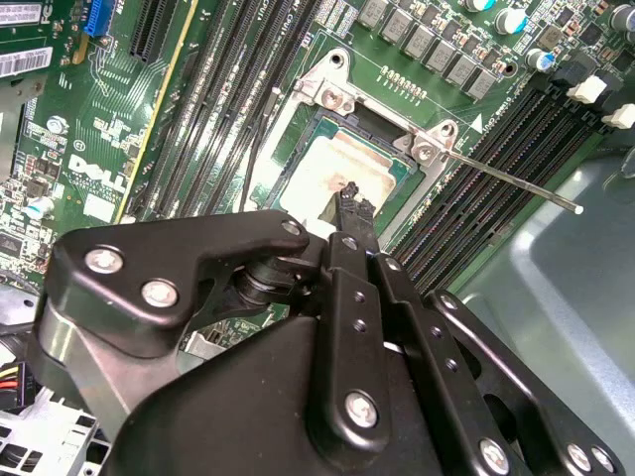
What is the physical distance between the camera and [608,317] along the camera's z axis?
0.143 metres

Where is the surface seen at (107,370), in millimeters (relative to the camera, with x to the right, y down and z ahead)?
(-34, 22, 63)

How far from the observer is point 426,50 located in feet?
0.496

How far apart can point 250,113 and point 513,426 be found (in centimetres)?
14.3

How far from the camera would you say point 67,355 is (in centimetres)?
6.9

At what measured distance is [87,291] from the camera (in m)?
0.064

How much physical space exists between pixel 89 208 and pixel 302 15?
0.441 ft

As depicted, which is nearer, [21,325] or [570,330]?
[570,330]

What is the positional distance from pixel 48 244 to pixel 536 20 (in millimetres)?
246

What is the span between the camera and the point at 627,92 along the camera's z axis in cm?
16.1

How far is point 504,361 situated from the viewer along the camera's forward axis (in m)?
0.106

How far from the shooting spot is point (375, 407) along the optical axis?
65mm

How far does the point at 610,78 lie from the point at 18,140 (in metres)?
0.250

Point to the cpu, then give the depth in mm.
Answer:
(327, 169), 172 mm

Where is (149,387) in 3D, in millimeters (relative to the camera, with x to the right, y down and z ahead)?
(-28, 25, 65)

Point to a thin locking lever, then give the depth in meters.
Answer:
(517, 182), 0.126 meters

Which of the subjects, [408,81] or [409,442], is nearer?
[409,442]

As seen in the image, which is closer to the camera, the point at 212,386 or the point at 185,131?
the point at 212,386

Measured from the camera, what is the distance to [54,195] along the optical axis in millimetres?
188
